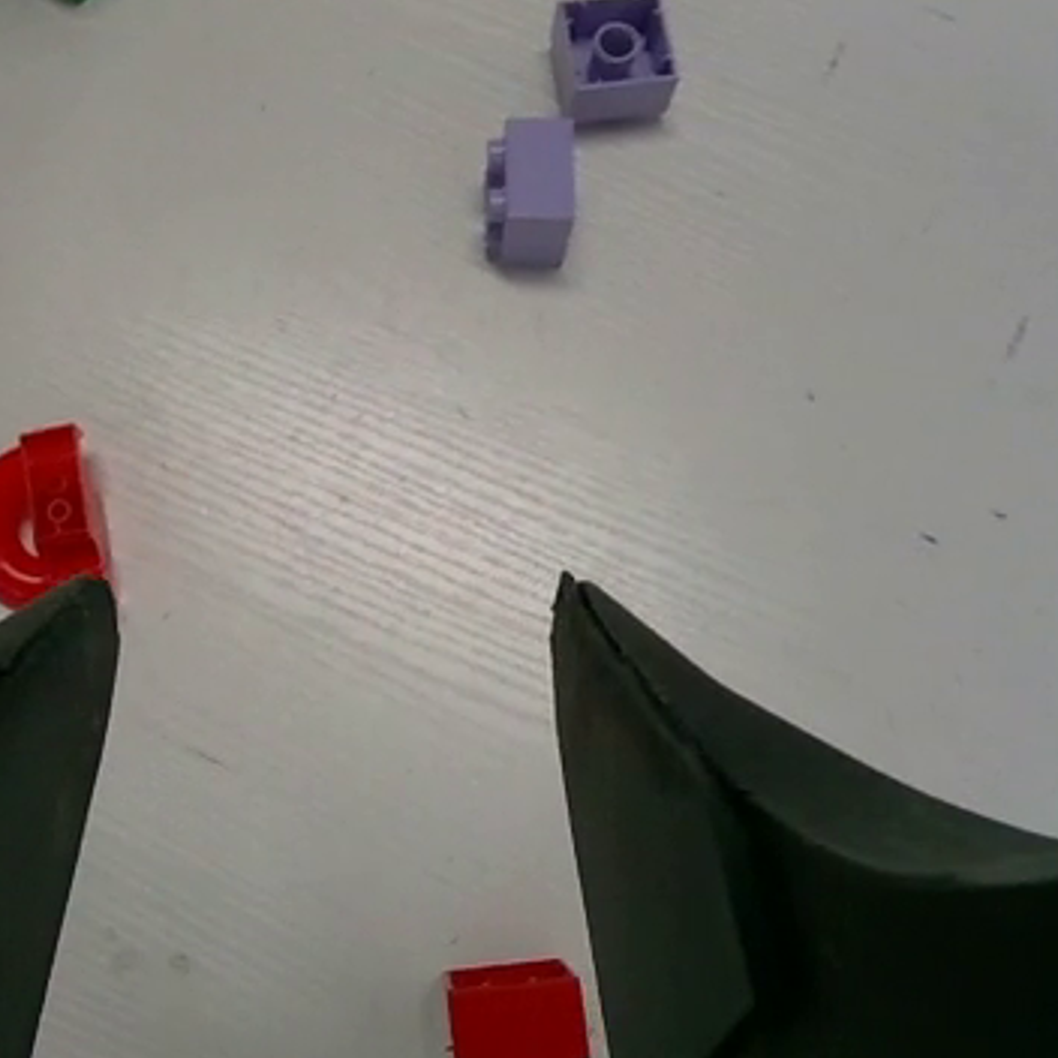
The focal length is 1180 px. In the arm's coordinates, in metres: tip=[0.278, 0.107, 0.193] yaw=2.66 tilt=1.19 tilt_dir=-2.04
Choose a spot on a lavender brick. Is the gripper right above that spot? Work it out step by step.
Lavender brick: pixel (533, 160)
Spot straight below the gripper: (376, 736)
Offset right in the image ~ 0.043 m
Offset up in the image ~ 0.156 m
Image right, in the arm's axes = (cos(yaw), sin(yaw)) = (cos(2.66), sin(2.66)) = (-0.886, 0.463)
Image up, in the arm's axes = (-sin(yaw), cos(yaw)) = (-0.463, -0.886)
Move = offset right * image right + offset up * image up = 0.043 * (-0.886, 0.463) + 0.156 * (-0.463, -0.886) = (-0.110, -0.118) m
Target = tip + move = (0.278, 0.107) + (-0.110, -0.118) = (0.168, -0.011) m
Distance to move = sqrt((-0.110)**2 + (-0.118)**2) = 0.161 m
Lined up (within 0.02 m)? 0.161 >= 0.02, so no
